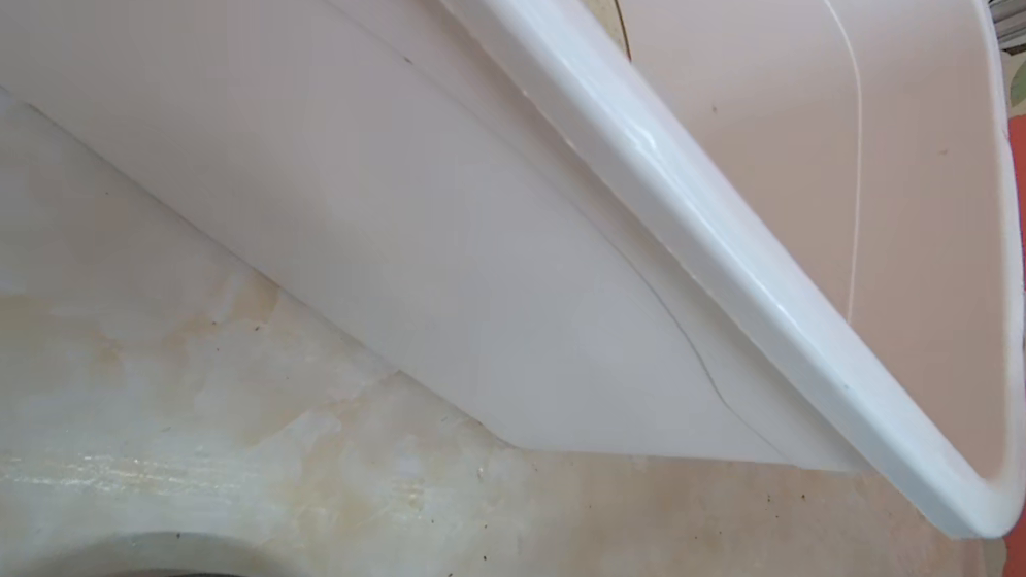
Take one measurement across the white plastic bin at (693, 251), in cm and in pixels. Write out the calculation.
Physical span: about 33.4 cm
Opposite edges: (32, 103), (1002, 103)
Span in the image = 1002 - 32 = 970 px
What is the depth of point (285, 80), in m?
0.142
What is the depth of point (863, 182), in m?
0.282
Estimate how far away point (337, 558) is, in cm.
24.9
